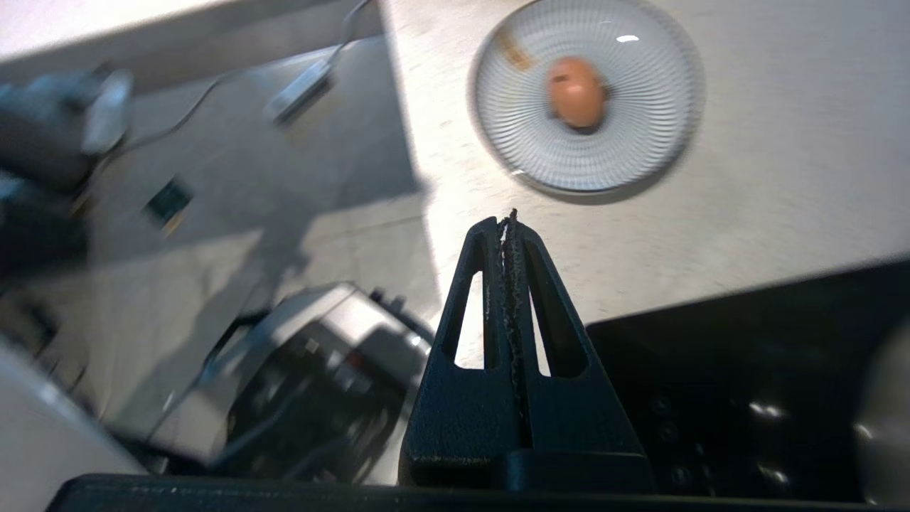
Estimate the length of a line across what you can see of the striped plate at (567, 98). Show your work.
Actual size ≈ 19.0 cm
Edges: (472, 98), (703, 98)
Size in pixels = 703 − 472 = 231 px
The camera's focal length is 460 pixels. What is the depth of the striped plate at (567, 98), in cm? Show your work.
Distance = focal length × actual size / size in pixels = 460 × 19.0 / 231 = 37.8 cm
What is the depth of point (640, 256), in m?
0.360
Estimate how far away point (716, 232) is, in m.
0.355
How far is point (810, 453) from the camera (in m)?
0.315
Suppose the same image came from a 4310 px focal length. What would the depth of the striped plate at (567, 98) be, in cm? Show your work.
Distance = focal length × actual size / size in pixels = 4310 × 19.0 / 231 = 354.5 cm
